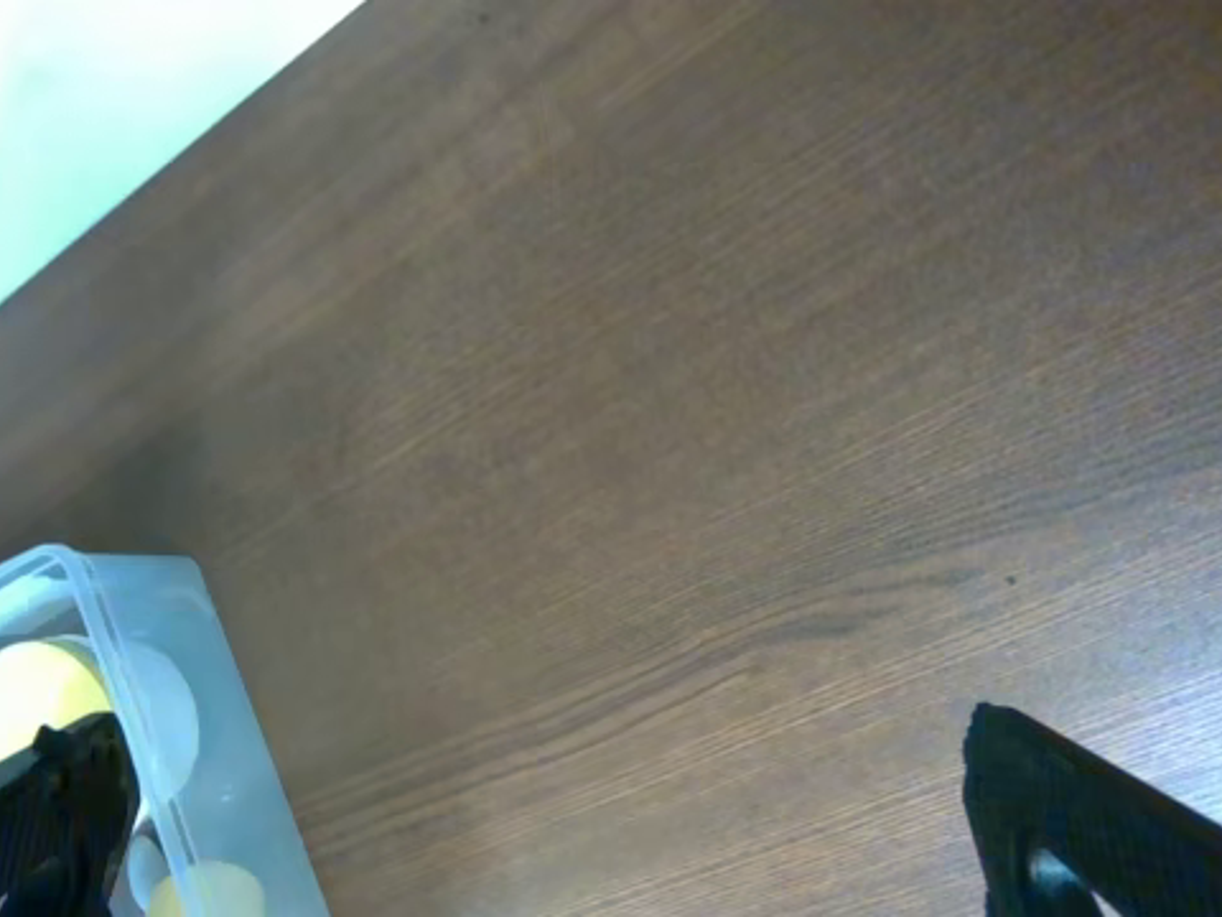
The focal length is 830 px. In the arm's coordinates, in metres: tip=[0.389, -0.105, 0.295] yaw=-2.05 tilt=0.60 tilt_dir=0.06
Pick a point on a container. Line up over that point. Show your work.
Container: at (115, 599)
Where the gripper would land: (755, 581)
Error right in the picture ≈ -0.305 m
Error up in the picture ≈ -0.013 m
Picture right, in the arm's axes = (cos(yaw), sin(yaw)) = (cos(-2.05), sin(-2.05)) = (-0.461, -0.887)
Picture up, in the arm's axes = (-sin(yaw), cos(yaw)) = (0.887, -0.461)
Move = error right * picture right + error up * picture up = -0.305 * (-0.461, -0.887) + (-0.013) * (0.887, -0.461) = (0.129, 0.277) m
Target = tip + move = (0.389, -0.105) + (0.129, 0.277) = (0.518, 0.172) m
Length of the move = sqrt(0.129^2 + 0.277^2) = 0.306 m
Already lined up (within 0.02 m)? 0.306 >= 0.02, so no
